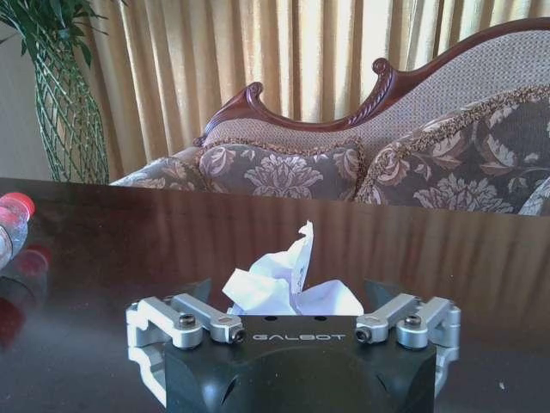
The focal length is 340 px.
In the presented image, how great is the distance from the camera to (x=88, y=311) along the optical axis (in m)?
0.24

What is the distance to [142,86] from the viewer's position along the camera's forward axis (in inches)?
90.64

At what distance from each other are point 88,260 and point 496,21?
6.960 ft

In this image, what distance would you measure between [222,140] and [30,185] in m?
1.00

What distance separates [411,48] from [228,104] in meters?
1.02

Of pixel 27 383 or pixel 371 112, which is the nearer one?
pixel 27 383

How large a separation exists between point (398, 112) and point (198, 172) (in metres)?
0.89

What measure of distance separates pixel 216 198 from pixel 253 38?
185.5 centimetres

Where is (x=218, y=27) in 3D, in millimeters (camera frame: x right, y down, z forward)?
(-321, -1104, 2040)

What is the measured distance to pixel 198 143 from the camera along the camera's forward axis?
1.73 meters

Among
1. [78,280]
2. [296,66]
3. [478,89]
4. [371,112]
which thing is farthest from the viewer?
[296,66]

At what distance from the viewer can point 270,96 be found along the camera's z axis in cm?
210.3

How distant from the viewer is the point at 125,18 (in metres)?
2.15

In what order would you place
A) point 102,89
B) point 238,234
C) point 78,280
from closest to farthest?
point 78,280 → point 238,234 → point 102,89

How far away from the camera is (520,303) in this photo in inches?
9.15

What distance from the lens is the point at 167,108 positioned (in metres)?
2.31

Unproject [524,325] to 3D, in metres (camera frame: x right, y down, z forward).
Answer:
(0.162, 0.075, 0.214)

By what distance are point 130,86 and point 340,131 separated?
1.64 metres

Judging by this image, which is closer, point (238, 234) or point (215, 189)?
point (238, 234)

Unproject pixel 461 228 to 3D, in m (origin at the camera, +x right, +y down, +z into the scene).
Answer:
(0.189, 0.020, 0.334)

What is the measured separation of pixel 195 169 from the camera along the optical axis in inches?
57.92

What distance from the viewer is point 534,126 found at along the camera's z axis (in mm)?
1061
